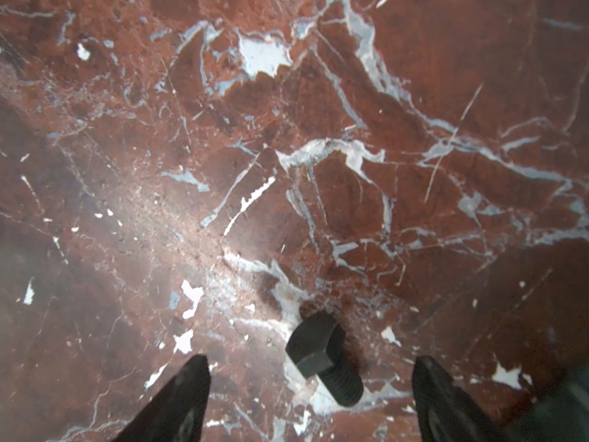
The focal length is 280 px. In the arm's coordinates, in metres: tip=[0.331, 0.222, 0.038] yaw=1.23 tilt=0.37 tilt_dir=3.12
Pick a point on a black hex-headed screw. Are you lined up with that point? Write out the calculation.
Black hex-headed screw: at (313, 348)
Going straight down, the gripper lands at: (313, 353)
Gap right in the picture ≈ 0.001 m
Gap up in the picture ≈ 0.000 m
Picture right, in the arm's axes = (cos(yaw), sin(yaw)) = (cos(1.23), sin(1.23)) = (0.334, 0.942)
Picture up, in the arm's axes = (-sin(yaw), cos(yaw)) = (-0.942, 0.334)
Move = gap right × picture right + gap up × picture up = 0.001 × (0.334, 0.942) + 0.000 × (-0.942, 0.334) = (0.000, 0.001) m
Goal = tip + move = (0.331, 0.222) + (0.000, 0.001) = (0.331, 0.223) m
Distance to move = √(0.000² + 0.001²) = 0.001 m
Lined up (within 0.02 m)? 0.001 < 0.02, so yes
